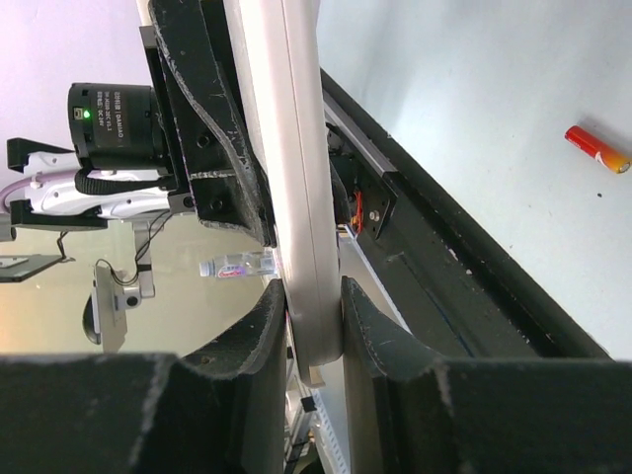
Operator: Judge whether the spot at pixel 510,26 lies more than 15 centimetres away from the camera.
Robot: yep
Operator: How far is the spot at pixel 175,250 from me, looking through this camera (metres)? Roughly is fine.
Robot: 1.60 metres, roughly.
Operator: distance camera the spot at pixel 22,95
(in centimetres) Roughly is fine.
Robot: Maybe 62 centimetres.
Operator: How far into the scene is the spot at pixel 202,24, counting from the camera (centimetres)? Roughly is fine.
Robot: It's about 17 centimetres away.
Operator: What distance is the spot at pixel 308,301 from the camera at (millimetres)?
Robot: Looks like 115 millimetres.
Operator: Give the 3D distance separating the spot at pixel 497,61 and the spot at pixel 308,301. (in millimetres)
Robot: Somewhere around 298 millimetres.
